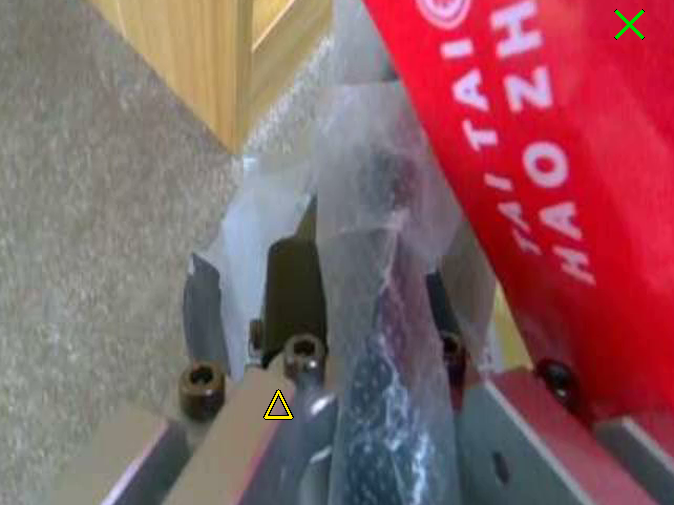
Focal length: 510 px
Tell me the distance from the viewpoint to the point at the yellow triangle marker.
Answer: 8.7cm
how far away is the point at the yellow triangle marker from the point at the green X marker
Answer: 6.7cm
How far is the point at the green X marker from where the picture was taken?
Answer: 7.3cm
